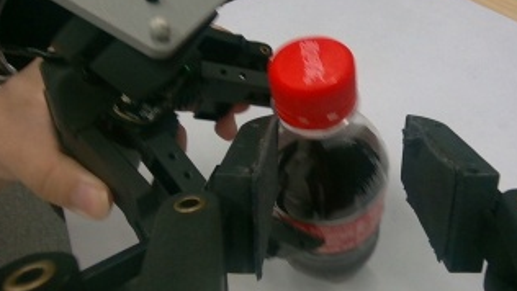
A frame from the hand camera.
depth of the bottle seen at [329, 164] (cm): 13.7
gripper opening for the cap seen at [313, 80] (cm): 2.9
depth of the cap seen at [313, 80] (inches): 4.7
